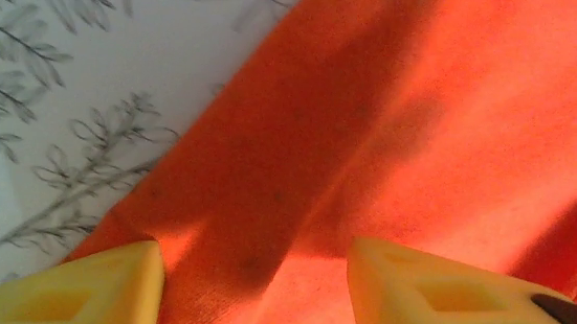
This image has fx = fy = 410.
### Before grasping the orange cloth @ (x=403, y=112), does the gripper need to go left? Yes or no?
no

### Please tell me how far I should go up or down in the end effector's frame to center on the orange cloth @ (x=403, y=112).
up: 3.1 cm

